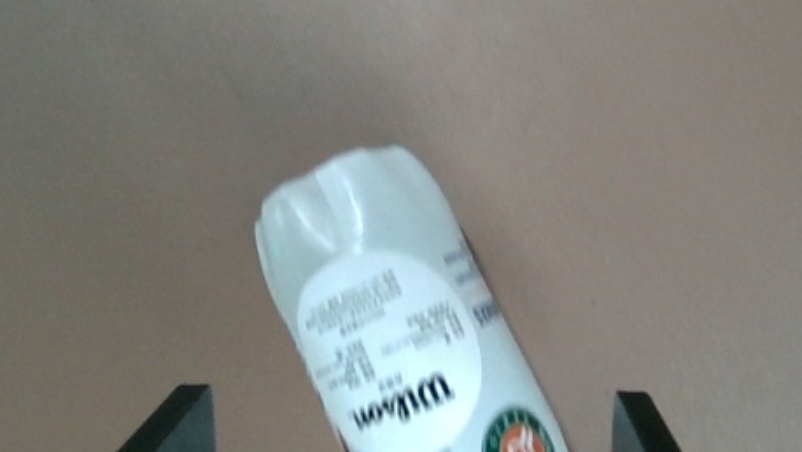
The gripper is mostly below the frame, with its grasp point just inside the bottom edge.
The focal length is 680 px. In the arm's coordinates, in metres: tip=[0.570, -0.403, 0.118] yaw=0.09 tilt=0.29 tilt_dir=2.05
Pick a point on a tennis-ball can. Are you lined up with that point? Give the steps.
Tennis-ball can: pixel (391, 344)
Where the gripper would land: (443, 400)
Gap right in the image ≈ -0.016 m
Gap up in the image ≈ 0.018 m
Image right, in the arm's axes = (cos(yaw), sin(yaw)) = (cos(0.09), sin(0.09)) = (0.996, 0.090)
Image up, in the arm's axes = (-sin(yaw), cos(yaw)) = (-0.090, 0.996)
Move = gap right · image right + gap up · image up = -0.016 · (0.996, 0.090) + 0.018 · (-0.090, 0.996) = (-0.018, 0.016) m
New position = tip + move = (0.570, -0.403) + (-0.018, 0.016) = (0.552, -0.387) m
Distance to move = √((-0.018)² + 0.016²) = 0.024 m
Lined up (within 0.02 m)? 0.024 ≥ 0.02, so no
